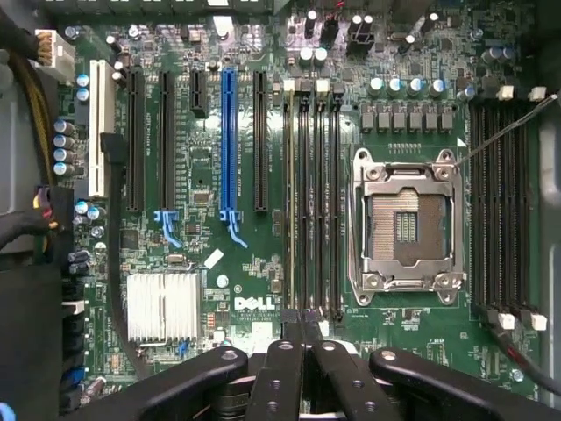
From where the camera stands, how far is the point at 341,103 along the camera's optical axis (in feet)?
0.729

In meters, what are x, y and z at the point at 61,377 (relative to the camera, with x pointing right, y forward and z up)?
(-0.133, 0.208, -0.099)

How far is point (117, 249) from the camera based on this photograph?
0.223 m

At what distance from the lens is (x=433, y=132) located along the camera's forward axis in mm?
229

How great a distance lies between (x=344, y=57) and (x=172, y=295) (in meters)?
0.193

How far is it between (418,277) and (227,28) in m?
0.208

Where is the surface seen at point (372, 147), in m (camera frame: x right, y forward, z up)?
(0.061, 0.229, 0.045)

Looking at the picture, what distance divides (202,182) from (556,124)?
0.765 feet

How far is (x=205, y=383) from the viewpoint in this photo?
3.48 inches

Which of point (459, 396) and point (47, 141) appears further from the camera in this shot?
point (47, 141)

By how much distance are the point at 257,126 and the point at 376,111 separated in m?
0.080

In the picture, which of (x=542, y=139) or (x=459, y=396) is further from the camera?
(x=542, y=139)

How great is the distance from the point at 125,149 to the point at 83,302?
105mm

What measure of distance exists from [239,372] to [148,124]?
185 mm

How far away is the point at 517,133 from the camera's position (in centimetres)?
22.8

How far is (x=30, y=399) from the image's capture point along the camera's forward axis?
0.178m

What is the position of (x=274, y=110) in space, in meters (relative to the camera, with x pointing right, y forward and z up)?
(-0.003, 0.229, 0.070)

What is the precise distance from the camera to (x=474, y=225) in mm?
226

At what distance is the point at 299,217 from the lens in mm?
226

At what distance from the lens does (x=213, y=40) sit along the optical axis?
23.0 centimetres
